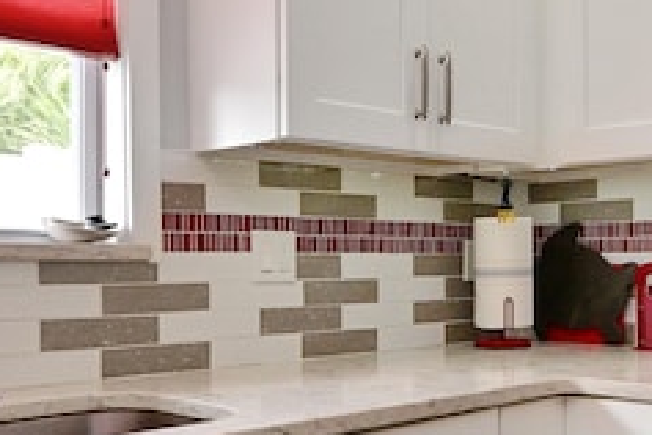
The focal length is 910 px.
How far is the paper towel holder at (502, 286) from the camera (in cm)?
235.7
